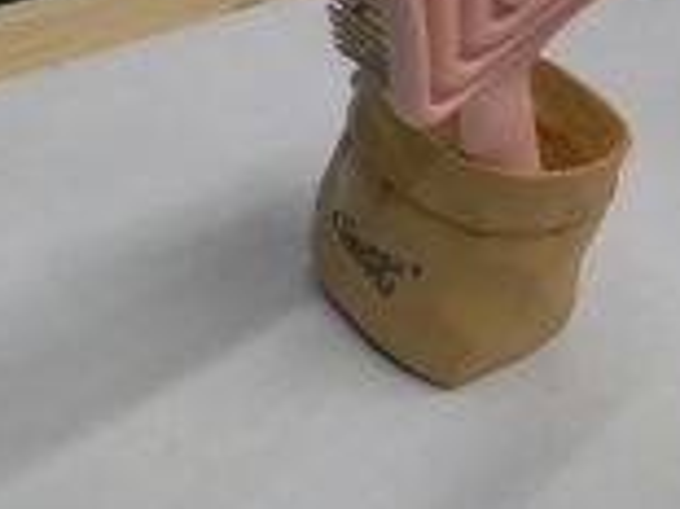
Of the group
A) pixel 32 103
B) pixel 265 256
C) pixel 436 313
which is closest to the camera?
pixel 436 313

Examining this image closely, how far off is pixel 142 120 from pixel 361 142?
0.144 metres

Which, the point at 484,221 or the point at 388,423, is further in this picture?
the point at 388,423

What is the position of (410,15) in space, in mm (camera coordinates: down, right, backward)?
(-38, 11, -151)

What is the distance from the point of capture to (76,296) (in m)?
0.292

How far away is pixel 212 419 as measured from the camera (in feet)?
0.859

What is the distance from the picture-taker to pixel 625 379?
297mm

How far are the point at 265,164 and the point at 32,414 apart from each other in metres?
0.145

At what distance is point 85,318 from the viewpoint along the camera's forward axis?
0.286 meters

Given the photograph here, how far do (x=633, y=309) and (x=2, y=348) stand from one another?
8.05 inches

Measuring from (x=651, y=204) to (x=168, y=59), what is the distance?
0.214 m

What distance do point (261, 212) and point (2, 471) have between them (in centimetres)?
13.4

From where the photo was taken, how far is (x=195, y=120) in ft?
1.255

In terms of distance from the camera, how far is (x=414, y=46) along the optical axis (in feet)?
0.520

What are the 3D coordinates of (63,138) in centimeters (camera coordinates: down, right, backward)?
(-4.4, -10.5, -36.0)

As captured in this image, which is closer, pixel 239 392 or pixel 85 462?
pixel 85 462

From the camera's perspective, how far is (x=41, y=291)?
0.292 metres

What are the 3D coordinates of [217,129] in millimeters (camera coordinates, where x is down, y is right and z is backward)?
(-50, -49, -379)

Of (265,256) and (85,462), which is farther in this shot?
(265,256)

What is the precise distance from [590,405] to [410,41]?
166 millimetres

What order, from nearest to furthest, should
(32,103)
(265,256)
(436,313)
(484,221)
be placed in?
1. (484,221)
2. (436,313)
3. (265,256)
4. (32,103)

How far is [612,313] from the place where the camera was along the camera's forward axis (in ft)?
1.058

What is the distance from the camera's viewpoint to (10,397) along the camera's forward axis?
0.258 m
